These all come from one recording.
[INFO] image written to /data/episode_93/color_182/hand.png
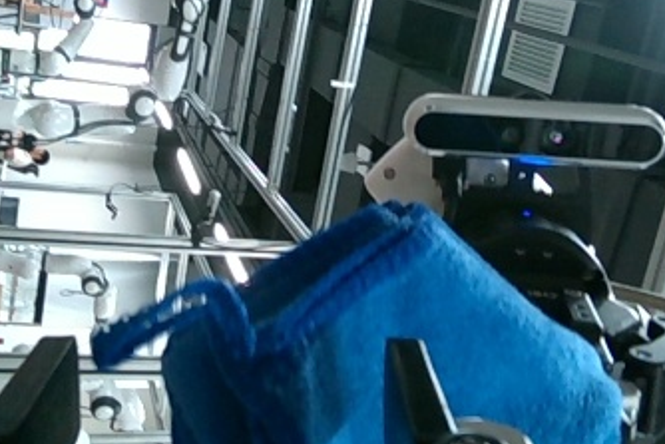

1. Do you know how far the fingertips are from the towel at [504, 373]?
7.5 cm.
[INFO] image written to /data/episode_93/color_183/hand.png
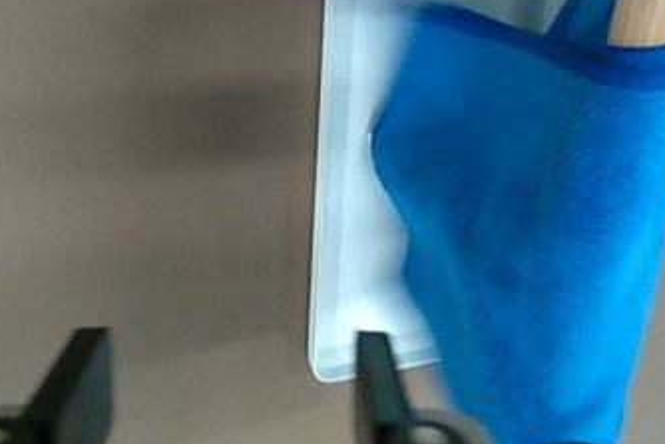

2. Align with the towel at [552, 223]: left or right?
Right.
